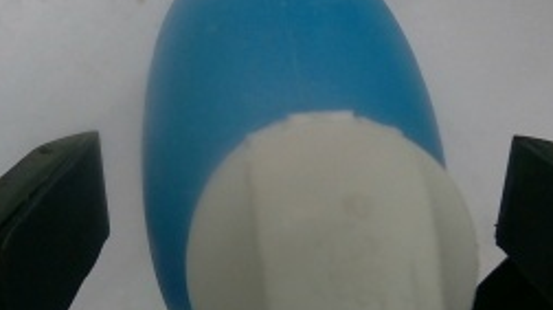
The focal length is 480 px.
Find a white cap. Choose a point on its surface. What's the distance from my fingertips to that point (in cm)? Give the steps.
Where the fingertips would meet: pixel (293, 155), depth ≈ 11.4 cm
White cap: pixel (334, 262), depth ≈ 4.5 cm
Ahead = object depth - fingertip depth = 4.5 - 11.4 = -6.9 cm
Right of the fingertips ≈ -0.2 cm
Down from the fingertips ≈ 0.6 cm
Distance = √(ahead² + right² + down²) = √((-6.9)² + (-0.2)² + 0.6²) = 6.9 cm
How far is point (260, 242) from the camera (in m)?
0.048
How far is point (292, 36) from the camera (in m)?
0.073
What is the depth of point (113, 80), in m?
0.237
